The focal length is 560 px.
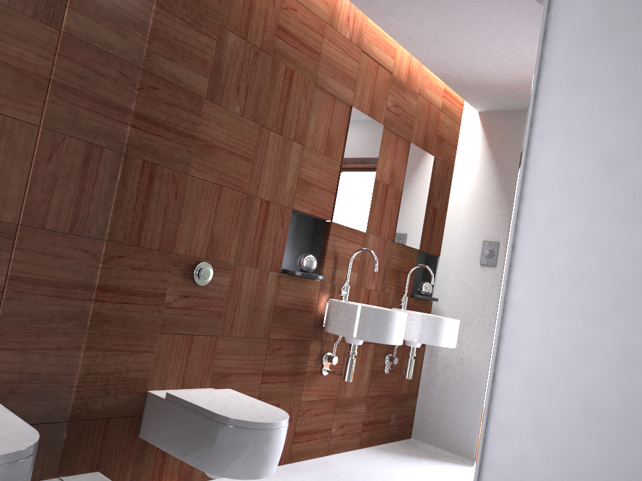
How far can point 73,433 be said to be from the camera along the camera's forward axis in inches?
74.2

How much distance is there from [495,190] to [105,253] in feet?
4.60

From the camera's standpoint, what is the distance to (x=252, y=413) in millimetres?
1394

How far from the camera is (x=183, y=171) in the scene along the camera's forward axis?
1748 mm

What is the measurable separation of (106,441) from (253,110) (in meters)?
1.13

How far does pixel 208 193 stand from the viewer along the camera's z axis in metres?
1.65

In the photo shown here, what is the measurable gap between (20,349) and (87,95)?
86 cm

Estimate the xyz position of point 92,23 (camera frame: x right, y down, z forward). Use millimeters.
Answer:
(-765, -728, 1862)

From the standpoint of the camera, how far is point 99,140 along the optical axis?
192cm

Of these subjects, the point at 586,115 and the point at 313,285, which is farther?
the point at 313,285

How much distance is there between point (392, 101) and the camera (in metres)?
1.29

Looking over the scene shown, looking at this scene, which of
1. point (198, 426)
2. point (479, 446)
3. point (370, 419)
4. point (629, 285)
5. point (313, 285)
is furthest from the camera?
point (198, 426)

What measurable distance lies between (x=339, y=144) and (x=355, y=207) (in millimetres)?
176

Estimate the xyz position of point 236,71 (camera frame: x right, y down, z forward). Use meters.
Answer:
(-0.26, -0.51, 1.67)

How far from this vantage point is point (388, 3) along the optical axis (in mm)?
1346

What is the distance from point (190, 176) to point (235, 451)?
32.3 inches

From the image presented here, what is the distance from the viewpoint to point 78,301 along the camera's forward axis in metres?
1.90

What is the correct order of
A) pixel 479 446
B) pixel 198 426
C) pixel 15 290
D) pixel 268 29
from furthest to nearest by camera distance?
pixel 15 290
pixel 268 29
pixel 198 426
pixel 479 446

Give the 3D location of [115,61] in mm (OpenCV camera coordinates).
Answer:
(-715, -623, 1936)

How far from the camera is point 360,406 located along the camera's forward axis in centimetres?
120

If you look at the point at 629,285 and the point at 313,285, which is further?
the point at 313,285

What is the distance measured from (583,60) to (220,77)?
105 cm

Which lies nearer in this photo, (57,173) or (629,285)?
(629,285)
